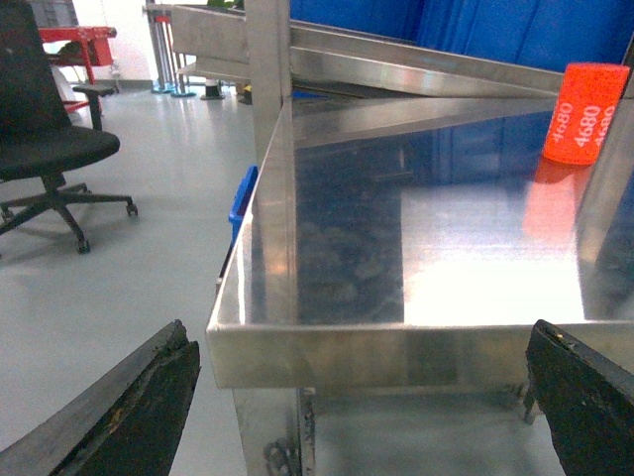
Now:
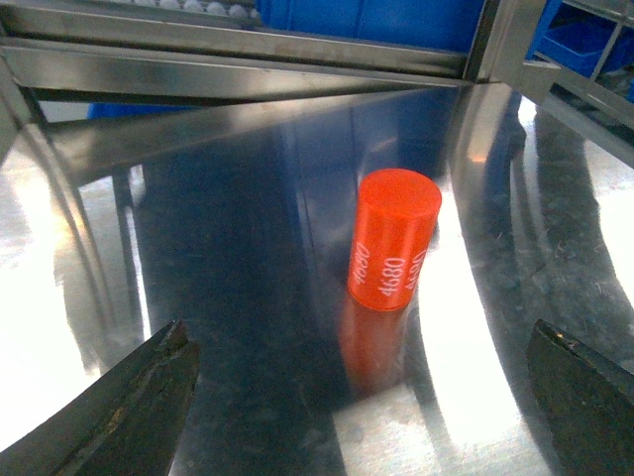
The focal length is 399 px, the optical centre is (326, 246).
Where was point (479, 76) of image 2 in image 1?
[626, 95]
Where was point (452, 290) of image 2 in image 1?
out of view
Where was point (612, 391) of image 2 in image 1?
on the gripper
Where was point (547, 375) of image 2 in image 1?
on the gripper
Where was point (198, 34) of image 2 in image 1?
[404, 52]
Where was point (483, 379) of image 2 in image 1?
out of view
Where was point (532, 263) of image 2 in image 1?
out of view
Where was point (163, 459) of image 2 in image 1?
on the gripper
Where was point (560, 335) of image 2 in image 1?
on the gripper
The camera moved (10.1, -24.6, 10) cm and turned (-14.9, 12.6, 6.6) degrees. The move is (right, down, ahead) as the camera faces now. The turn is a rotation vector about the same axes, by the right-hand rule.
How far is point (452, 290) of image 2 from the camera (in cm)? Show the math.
In image 1: out of view, so can't triangulate
Depth by eye ≈ 29.4 cm
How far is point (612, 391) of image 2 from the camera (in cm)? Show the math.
In image 1: it moves with the camera, so can't triangulate
Depth by eye ≈ 7.3 cm
